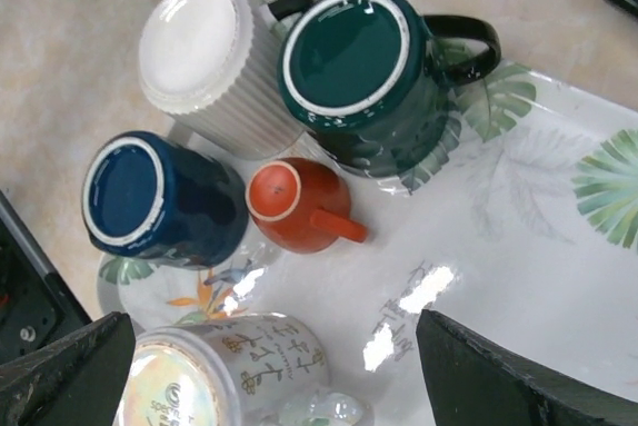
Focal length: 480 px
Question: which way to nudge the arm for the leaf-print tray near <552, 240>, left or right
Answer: The side of the gripper that the leaf-print tray near <552, 240> is on is the right.

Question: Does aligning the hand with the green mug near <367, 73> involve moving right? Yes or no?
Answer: yes

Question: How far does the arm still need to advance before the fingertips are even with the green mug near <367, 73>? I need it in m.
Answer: The forward offset of the green mug near <367, 73> from the gripper's fingertips along the tool axis is 0.147 m.

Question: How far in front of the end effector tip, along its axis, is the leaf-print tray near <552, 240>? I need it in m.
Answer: The axial distance from the jaws to the leaf-print tray near <552, 240> is 0.105 m.

